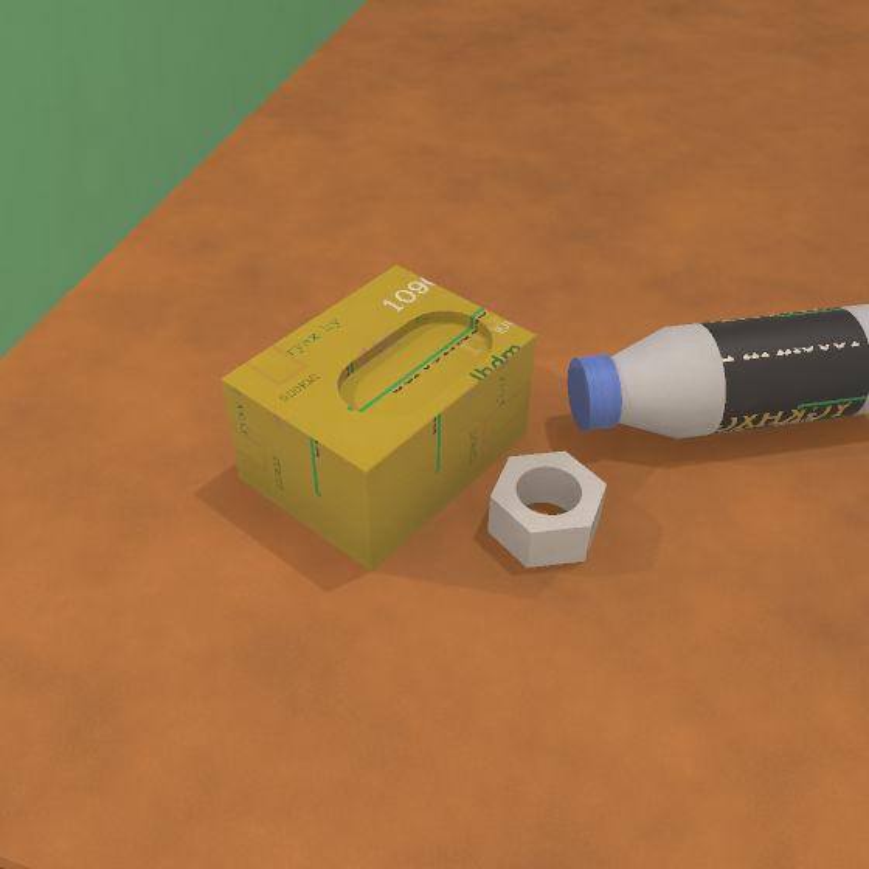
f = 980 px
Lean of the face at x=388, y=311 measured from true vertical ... 90°
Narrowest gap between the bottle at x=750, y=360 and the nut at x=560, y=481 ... 2 cm
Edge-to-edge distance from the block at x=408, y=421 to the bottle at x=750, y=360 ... 2 cm
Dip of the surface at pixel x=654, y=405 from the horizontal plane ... 76°
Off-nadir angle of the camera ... 46°
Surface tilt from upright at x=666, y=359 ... 62°
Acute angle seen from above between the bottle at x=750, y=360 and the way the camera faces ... 79°
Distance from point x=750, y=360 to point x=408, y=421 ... 14 cm
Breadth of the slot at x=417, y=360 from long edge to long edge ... 4 cm
